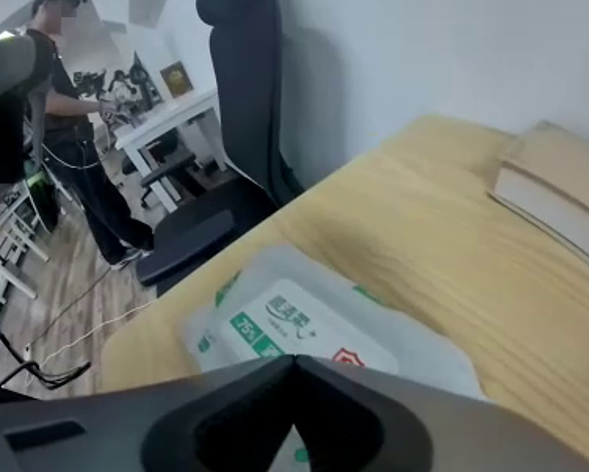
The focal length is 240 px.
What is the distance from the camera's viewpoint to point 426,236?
20.9cm

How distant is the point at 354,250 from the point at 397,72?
0.37 m

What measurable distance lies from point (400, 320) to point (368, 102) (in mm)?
497

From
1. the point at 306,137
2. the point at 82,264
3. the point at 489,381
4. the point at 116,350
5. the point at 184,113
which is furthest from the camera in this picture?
the point at 82,264

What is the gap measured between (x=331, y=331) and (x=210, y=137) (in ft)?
6.79

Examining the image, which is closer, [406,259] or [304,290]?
[304,290]

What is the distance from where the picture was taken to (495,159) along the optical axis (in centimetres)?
24.3

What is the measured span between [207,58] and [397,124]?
113.0 centimetres

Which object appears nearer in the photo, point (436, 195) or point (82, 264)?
point (436, 195)

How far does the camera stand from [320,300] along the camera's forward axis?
14.8cm

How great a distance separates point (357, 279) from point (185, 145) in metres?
2.52

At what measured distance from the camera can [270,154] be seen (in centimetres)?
54.5

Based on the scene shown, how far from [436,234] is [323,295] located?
13.5cm

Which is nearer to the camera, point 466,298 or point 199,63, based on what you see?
point 466,298

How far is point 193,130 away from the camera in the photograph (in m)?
2.09

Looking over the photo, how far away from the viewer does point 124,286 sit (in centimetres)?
150.2

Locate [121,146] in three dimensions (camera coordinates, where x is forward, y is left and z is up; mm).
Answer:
(1009, 871, 453)

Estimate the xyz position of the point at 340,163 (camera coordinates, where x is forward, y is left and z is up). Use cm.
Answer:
(69.9, -14.0, 22.1)

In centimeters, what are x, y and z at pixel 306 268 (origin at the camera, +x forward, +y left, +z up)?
(17.8, -0.9, -2.5)

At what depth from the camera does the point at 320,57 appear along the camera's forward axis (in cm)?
49.2

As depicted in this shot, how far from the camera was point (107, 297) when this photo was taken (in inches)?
58.26

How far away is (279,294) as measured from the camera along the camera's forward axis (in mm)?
152

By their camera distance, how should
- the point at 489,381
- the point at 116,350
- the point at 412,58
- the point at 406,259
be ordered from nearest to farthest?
the point at 489,381 → the point at 406,259 → the point at 116,350 → the point at 412,58
